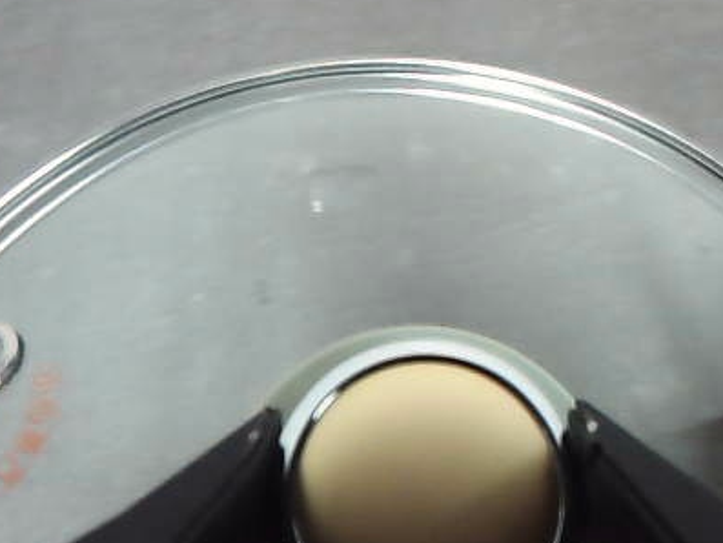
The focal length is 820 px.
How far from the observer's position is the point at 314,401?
115 millimetres

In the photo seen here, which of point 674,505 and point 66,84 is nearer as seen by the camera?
point 674,505

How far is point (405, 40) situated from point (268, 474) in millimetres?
456

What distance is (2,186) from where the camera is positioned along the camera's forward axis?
506 mm

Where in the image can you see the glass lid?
[377,230]

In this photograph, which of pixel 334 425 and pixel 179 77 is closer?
pixel 334 425

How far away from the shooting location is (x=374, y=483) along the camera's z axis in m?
0.110

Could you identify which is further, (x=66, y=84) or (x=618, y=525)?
(x=66, y=84)

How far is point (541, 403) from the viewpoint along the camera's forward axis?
0.114 meters

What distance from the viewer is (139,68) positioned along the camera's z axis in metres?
0.544

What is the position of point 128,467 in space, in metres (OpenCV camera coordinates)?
(-0.108, 0.091, 0.395)

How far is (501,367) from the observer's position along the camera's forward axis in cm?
11.5

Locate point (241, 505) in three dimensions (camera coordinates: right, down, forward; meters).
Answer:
(-0.015, 0.029, 0.103)

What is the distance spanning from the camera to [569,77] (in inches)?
19.73

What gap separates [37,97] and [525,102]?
0.418 meters

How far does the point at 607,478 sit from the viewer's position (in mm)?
102
